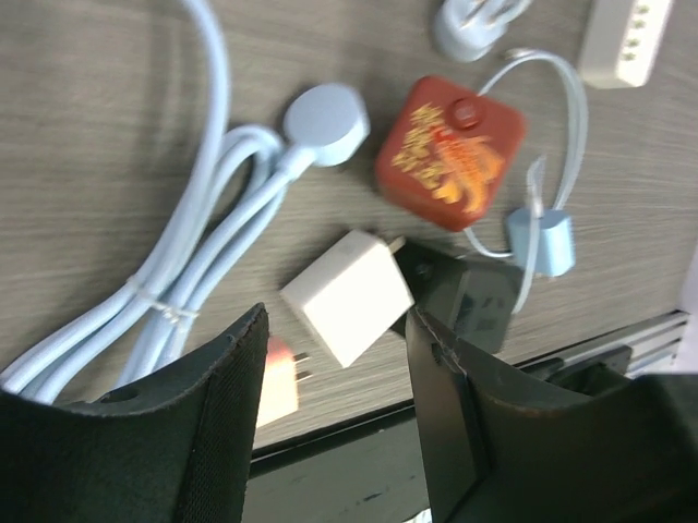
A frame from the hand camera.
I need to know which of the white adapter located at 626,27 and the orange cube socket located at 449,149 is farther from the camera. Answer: white adapter
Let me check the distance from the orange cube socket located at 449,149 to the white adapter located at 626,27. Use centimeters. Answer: 22.1
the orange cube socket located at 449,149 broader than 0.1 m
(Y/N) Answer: N.
